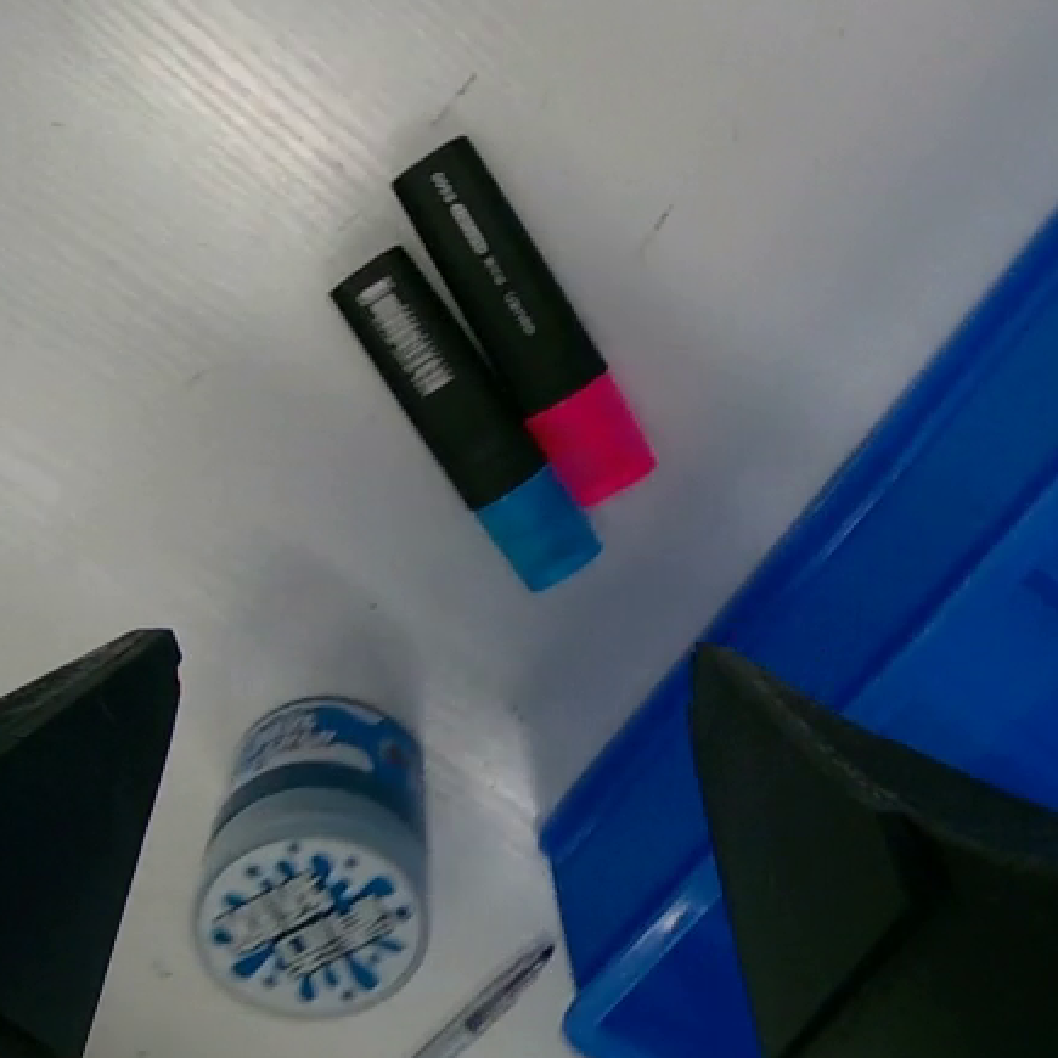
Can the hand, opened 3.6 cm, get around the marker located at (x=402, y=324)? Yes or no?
Yes

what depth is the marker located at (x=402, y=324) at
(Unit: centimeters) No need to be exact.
26 cm

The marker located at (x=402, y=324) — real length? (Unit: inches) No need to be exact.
4 in

